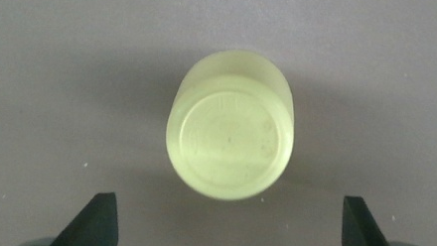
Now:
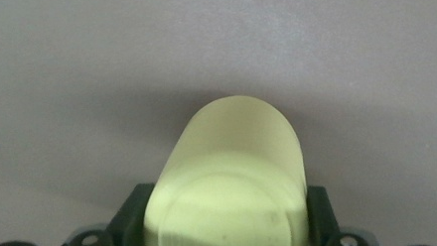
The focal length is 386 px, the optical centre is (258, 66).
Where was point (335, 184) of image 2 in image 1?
[324, 109]
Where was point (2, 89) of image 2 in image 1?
[19, 27]
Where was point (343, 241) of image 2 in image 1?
on the gripper
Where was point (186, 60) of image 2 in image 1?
out of view
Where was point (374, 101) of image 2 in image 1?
[360, 36]
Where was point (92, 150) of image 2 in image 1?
[105, 81]
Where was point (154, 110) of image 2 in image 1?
[161, 45]
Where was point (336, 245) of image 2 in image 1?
on the gripper
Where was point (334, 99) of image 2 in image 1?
[323, 34]
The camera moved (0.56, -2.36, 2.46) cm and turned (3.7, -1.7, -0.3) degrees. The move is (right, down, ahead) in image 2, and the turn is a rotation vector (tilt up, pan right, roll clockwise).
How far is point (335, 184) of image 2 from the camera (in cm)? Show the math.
Match in image 1: (324, 109)
Lens distortion: small
Without the rotation = (324, 109) rotated by (-3.7, 1.7, 0.3) degrees = (336, 135)
Parallax in y = 135 - 184 = -49 px
Pixels from centre = 135 - 66 = 69 px
Depth = (focal length * move down - pixels from centre * move ahead) / parallax = (386 * (-2.36) - 69 * 2.46) / (-49) = (-910.96 - 169.74) / (-49) = -1080.7 / (-49) = 22.1 cm
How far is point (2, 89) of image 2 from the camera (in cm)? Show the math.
Match in image 1: (19, 27)
Lens distortion: small
Without the rotation = (19, 27) rotated by (-3.7, 1.7, 0.3) degrees = (36, 51)
Parallax in y = 51 - 89 = -38 px
Pixels from centre = 51 - 66 = -15 px
Depth = (focal length * move down - pixels from centre * move ahead) / parallax = (386 * (-2.36) - (-15) * 2.46) / (-38) = (-910.96 - (-36.9)) / (-38) = -874.06 / (-38) = 23.0 cm
